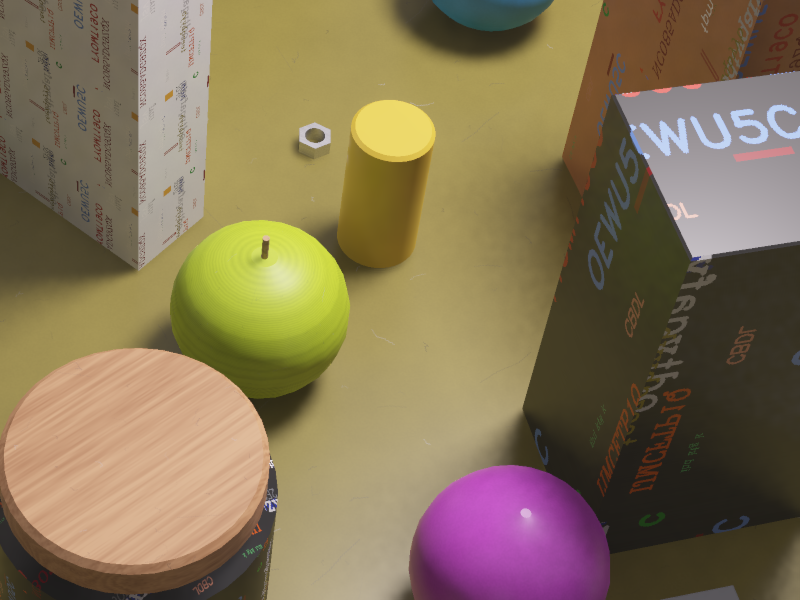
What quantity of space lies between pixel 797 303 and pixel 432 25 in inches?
12.07

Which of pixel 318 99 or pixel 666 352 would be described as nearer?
pixel 666 352

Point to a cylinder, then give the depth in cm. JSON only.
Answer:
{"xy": [385, 182], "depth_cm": 68.5}

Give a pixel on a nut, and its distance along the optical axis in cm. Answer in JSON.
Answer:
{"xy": [315, 134], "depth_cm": 76.3}

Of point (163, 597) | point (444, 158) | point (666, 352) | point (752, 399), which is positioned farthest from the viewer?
point (444, 158)

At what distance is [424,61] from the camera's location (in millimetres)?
802

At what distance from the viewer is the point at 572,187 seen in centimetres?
76.5

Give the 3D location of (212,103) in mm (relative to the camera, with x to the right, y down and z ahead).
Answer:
(-79, -83, 772)

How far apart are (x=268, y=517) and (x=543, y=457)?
0.161 m

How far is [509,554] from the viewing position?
0.578m

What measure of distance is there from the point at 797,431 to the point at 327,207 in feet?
0.721

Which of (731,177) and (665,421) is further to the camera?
(665,421)

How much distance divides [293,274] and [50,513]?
0.520 feet

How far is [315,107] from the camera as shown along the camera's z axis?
0.777 meters

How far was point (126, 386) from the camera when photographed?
0.544m

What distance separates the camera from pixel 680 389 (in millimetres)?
577

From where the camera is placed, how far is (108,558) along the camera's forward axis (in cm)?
50.8

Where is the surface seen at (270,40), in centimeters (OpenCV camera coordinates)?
(-5.6, -11.3, 79.9)

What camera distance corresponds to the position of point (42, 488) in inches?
20.45
